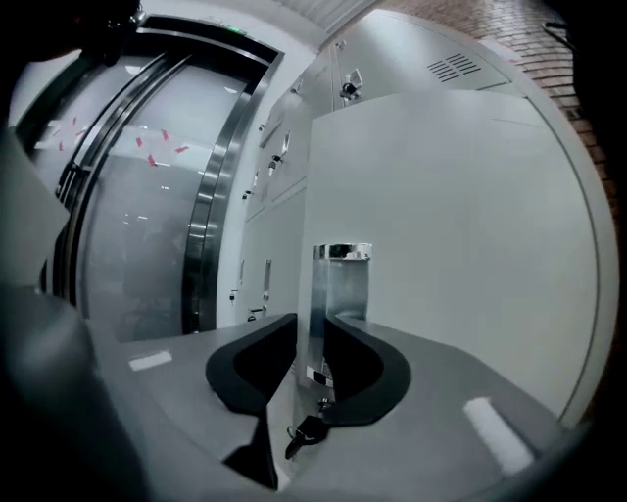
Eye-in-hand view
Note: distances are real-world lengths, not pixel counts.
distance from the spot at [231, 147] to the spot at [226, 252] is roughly 56.8 cm
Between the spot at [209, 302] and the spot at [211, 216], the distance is 38.8 cm.
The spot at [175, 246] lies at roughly 61.3 cm from the camera.
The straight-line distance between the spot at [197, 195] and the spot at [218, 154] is 30.8 cm.
